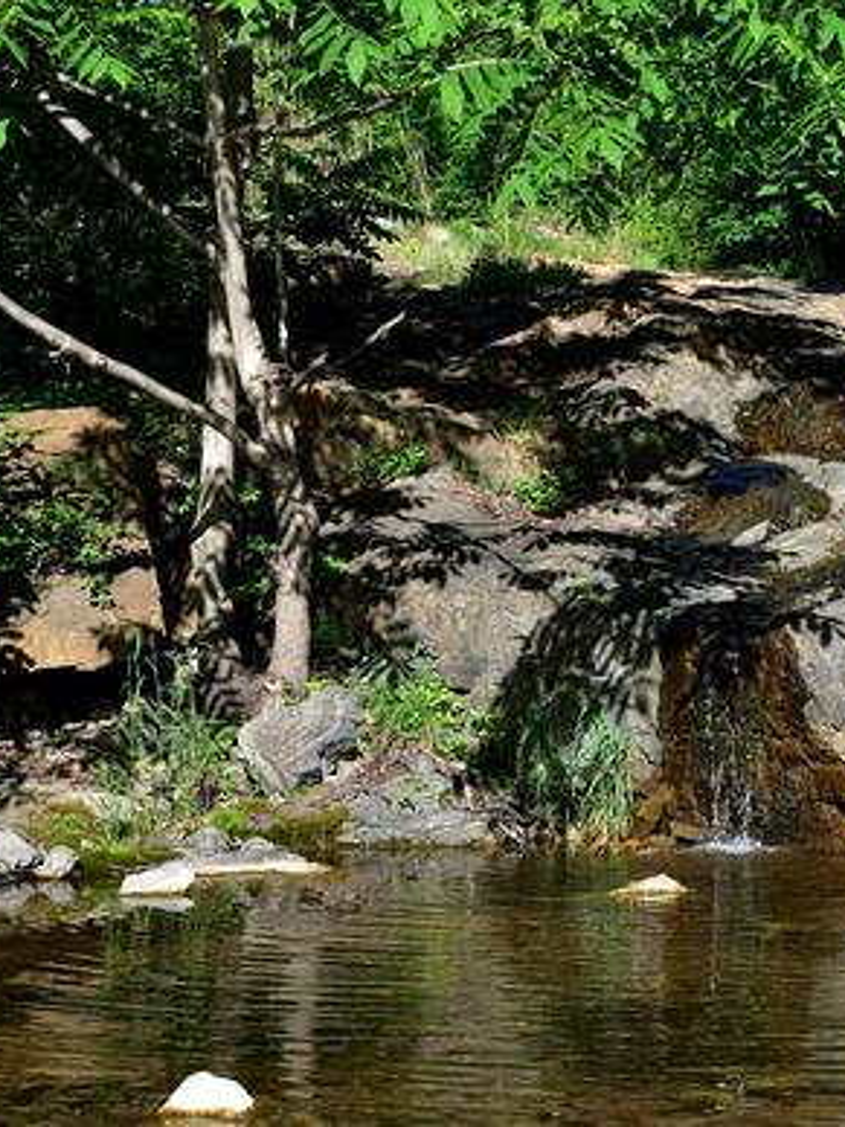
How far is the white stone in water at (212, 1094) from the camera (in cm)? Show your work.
Opposite edges: (164, 1101), (255, 1104)
Physical span ≈ 28.3 cm
Apparent span = √((255 − 164)² + (1104 − 1101)²) = 91 px
Focal length ≈ 1900 px
Distance from the camera = focal length × physical span ÷ apparent span = 1900 × 28.3 ÷ 91 = 590.9 cm
